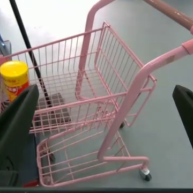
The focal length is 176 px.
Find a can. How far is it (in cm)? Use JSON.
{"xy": [13, 79], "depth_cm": 44.0}
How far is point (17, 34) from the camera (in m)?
2.132
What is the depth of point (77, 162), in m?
1.094
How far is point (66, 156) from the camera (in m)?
1.104
